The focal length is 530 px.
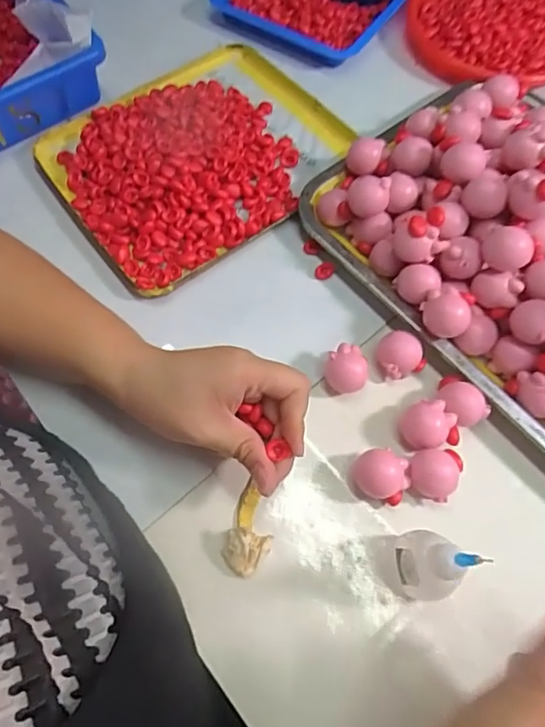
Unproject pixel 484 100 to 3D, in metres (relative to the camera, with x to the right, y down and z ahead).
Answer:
(0.169, -0.218, 0.444)

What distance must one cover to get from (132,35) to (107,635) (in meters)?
0.604

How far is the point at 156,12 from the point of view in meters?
0.567

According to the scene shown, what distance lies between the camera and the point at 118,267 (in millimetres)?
409

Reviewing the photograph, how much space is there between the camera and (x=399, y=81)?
1.750ft

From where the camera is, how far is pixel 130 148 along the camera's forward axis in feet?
1.427

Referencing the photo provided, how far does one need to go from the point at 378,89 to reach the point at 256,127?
14.5cm

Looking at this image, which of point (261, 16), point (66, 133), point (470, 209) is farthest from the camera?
point (261, 16)

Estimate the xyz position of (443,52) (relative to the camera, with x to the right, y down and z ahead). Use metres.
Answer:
(0.168, -0.315, 0.534)

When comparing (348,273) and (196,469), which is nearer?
(196,469)

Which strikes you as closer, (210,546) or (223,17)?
(210,546)

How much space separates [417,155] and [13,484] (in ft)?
1.195

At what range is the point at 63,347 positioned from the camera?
0.323 meters

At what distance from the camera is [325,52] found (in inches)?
20.40

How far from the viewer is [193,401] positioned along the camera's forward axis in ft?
1.005

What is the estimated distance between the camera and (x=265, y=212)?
1.440ft

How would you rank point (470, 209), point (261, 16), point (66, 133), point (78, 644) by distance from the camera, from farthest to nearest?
point (261, 16)
point (66, 133)
point (470, 209)
point (78, 644)

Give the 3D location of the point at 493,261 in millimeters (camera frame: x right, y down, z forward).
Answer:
(145, -72, 380)

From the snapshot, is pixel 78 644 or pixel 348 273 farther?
pixel 348 273

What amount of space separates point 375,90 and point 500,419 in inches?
13.74

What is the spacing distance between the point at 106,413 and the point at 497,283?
0.284m

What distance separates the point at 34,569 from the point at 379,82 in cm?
52.3

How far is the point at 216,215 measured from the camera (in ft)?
1.393
